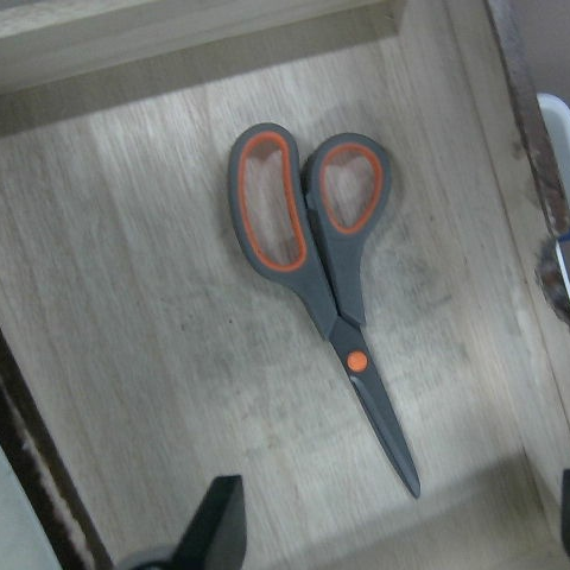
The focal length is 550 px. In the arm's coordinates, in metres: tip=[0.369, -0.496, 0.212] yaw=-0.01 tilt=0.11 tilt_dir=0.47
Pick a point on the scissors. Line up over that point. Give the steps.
Scissors: at (323, 270)
Spot straight below the gripper: (362, 392)
Offset right in the image ≈ -0.018 m
Offset up in the image ≈ 0.061 m
Image right, in the arm's axes = (cos(yaw), sin(yaw)) = (cos(-0.01), sin(-0.01)) = (1.000, -0.010)
Image up, in the arm's axes = (-sin(yaw), cos(yaw)) = (0.010, 1.000)
Move = offset right × image right + offset up × image up = -0.018 × (1.000, -0.010) + 0.061 × (0.010, 1.000) = (-0.017, 0.061) m
New position = tip + move = (0.369, -0.496) + (-0.017, 0.061) = (0.352, -0.435) m
Length of the move = √((-0.017)² + 0.061²) = 0.063 m
Lined up before moving (within 0.02 m)? 0.063 ≥ 0.02, so no
